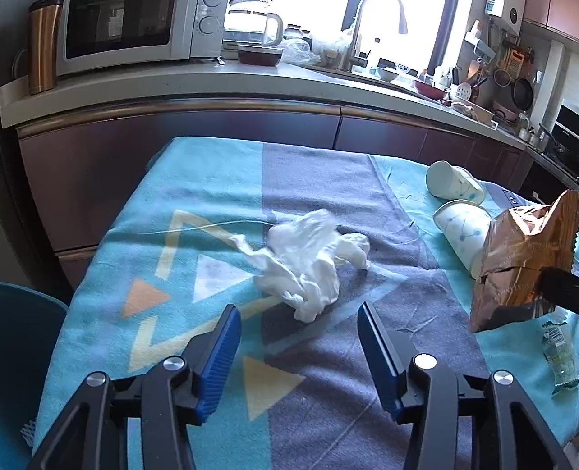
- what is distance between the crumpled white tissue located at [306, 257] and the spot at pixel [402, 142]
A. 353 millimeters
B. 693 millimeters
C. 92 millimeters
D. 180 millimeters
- B
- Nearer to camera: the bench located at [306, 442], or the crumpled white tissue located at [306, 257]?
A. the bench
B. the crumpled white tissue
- A
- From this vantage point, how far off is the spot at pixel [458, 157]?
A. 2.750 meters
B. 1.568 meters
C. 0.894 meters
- C
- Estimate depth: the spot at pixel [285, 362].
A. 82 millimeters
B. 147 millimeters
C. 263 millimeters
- B
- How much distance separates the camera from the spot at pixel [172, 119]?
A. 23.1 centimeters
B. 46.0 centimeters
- B
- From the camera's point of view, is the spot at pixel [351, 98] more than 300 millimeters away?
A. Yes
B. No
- A
